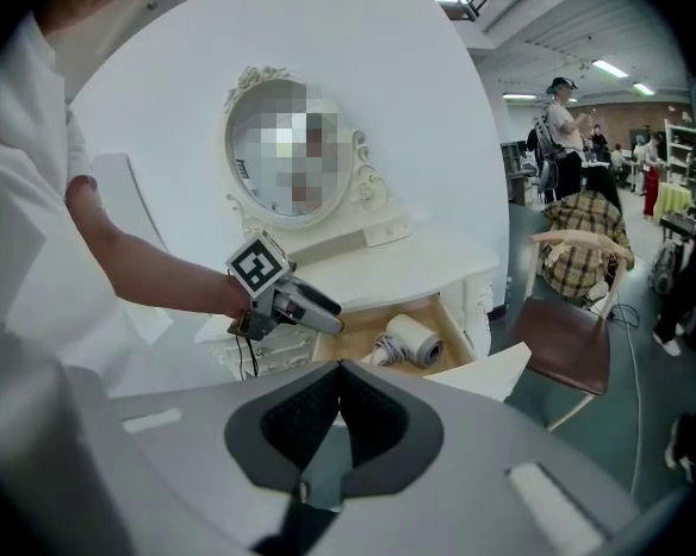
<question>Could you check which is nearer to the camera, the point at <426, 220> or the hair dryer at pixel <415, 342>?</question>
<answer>Pretty sure it's the hair dryer at pixel <415, 342>.</answer>
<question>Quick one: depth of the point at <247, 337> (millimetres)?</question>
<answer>It's roughly 253 mm from the lens.</answer>
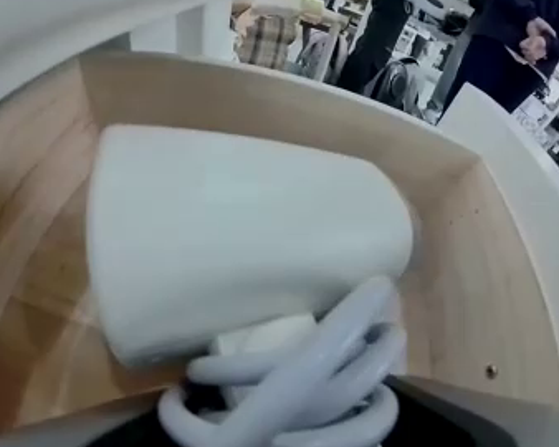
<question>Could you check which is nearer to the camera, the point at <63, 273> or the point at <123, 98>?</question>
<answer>Pretty sure it's the point at <63, 273>.</answer>
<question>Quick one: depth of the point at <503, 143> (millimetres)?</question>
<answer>It's roughly 123 mm from the lens.</answer>
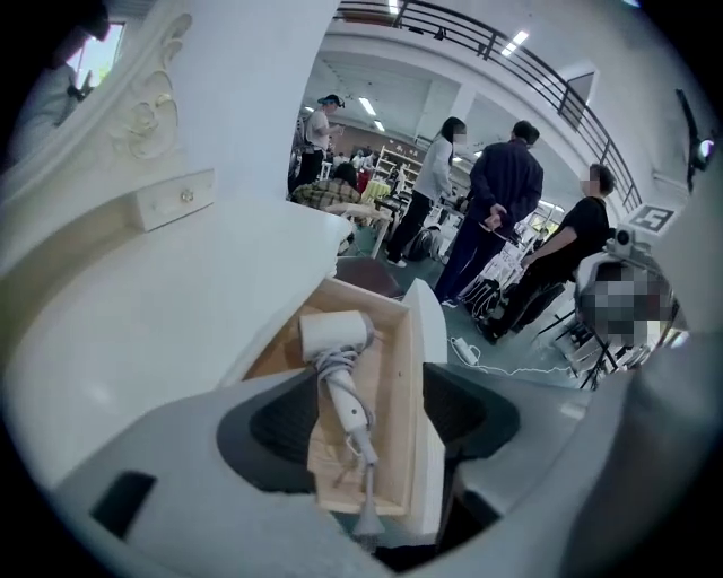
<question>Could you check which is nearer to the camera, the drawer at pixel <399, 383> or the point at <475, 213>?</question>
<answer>Pretty sure it's the drawer at pixel <399, 383>.</answer>
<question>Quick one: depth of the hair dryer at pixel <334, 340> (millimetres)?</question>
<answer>It's roughly 233 mm from the lens.</answer>
